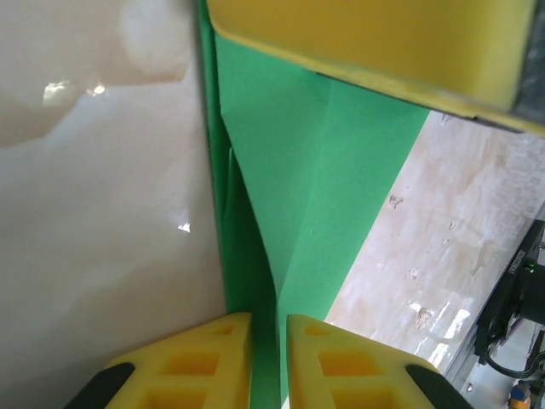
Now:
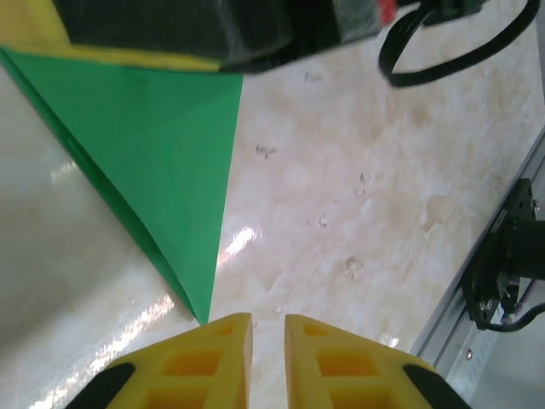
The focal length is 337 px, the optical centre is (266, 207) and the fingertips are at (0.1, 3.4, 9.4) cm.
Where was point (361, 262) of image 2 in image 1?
[429, 312]
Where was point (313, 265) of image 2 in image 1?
[397, 320]
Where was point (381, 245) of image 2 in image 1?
[444, 293]
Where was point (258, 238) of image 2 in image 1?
[367, 297]
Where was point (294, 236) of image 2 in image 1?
[392, 292]
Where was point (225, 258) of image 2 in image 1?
[340, 321]
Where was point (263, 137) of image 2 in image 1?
[398, 186]
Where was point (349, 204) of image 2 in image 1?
[436, 253]
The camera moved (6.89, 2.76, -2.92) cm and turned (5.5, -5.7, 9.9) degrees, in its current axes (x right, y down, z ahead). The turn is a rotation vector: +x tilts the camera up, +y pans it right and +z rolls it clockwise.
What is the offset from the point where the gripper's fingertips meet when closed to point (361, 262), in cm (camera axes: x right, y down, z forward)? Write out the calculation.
In image 1: (429, 312)
Lens distortion: small
Without the rotation = (429, 312) rotated by (-5.5, 5.7, -9.9) degrees = (499, 320)
Shift in x = 499 − 361 = 138 px
Pixels from centre = 499 − 266 = 233 px
Depth = (focal length × move right − pixels from centre × move ahead) / shift = (337 × 6.89 − 233 × (-2.92)) / 138 = (2321.93 − (-680.36)) / 138 = 3002.29 / 138 = 21.8 cm
Right of the camera = (x − centre x) × depth / focal length = (361 − 266) × 21.8 / 337 = 6.1 cm
Down from the camera = (y − centre y) × depth / focal length = (262 − 207) × 21.8 / 337 = 3.6 cm
Offset = (right, down, depth) − fingertips = (6.1, 3.6, 21.8) − (0.1, 3.4, 9.4) = (6.0, 0.2, 12.4) cm
Would the fingertips close on that exact spot? no
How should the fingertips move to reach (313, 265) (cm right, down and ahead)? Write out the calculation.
In image 1: (397, 320)
Lens distortion: small
Without the rotation = (397, 320) rotated by (-5.5, 5.7, -9.9) degrees = (465, 334)
Shift in x = 465 − 313 = 152 px
Pixels from centre = 465 − 266 = 199 px
Depth = (focal length × move right − pixels from centre × move ahead) / shift = (337 × 6.89 − 199 × (-2.92)) / 152 = (2321.93 − (-581.08)) / 152 = 2903.01 / 152 = 19.1 cm
Right of the camera = (x − centre x) × depth / focal length = (313 − 266) × 19.1 / 337 = 2.7 cm
Down from the camera = (y − centre y) × depth / focal length = (265 − 207) × 19.1 / 337 = 3.3 cm
Offset = (right, down, depth) − fingertips = (2.7, 3.3, 19.1) − (0.1, 3.4, 9.4) = (2.6, -0.1, 9.7) cm
Would the fingertips close on that exact spot? no
